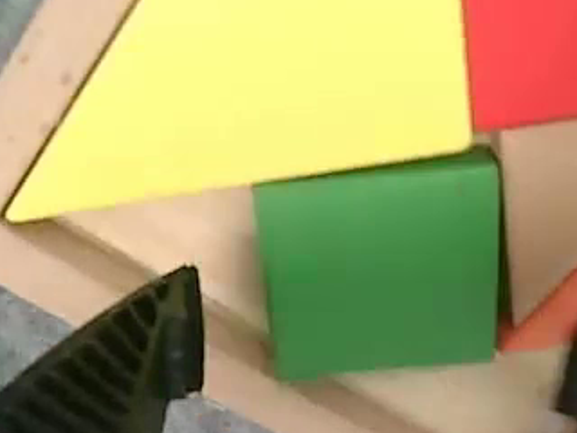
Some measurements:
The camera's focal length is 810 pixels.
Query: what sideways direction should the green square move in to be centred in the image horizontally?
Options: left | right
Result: left
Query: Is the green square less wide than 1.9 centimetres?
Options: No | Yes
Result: No
